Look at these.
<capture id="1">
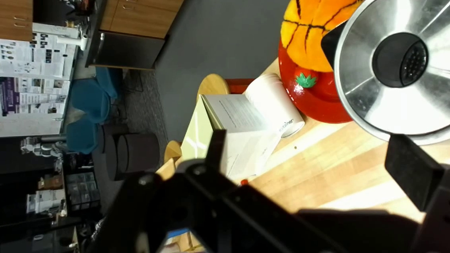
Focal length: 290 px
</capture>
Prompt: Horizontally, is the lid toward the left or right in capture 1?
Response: right

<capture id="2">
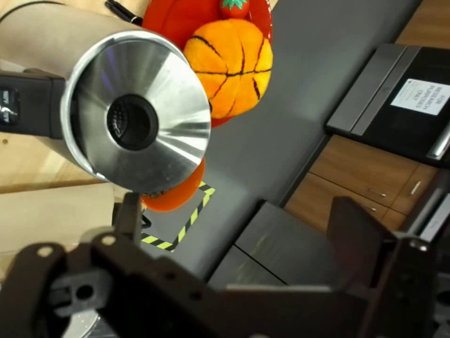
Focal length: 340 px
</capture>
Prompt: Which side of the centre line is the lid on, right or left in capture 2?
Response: left

